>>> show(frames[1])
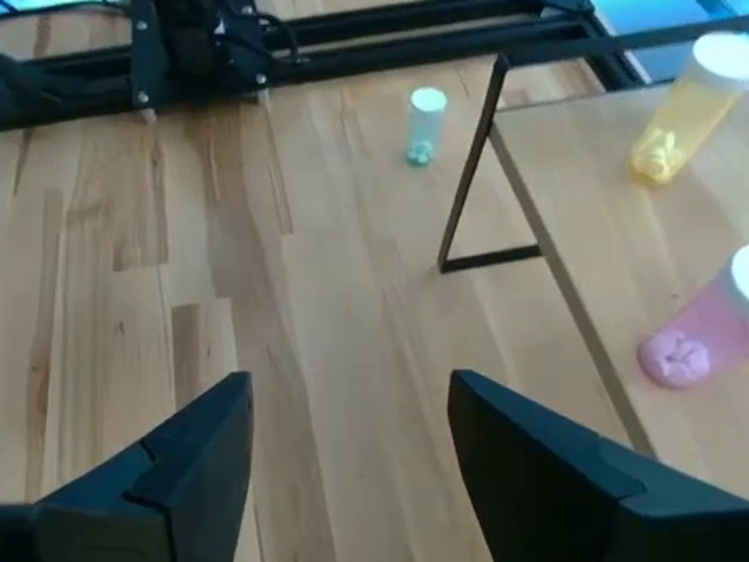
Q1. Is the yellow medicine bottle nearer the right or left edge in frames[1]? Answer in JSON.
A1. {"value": "right"}

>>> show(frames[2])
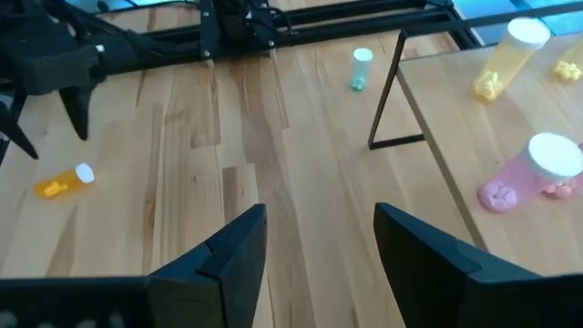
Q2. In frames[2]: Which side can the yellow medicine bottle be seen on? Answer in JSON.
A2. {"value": "right"}

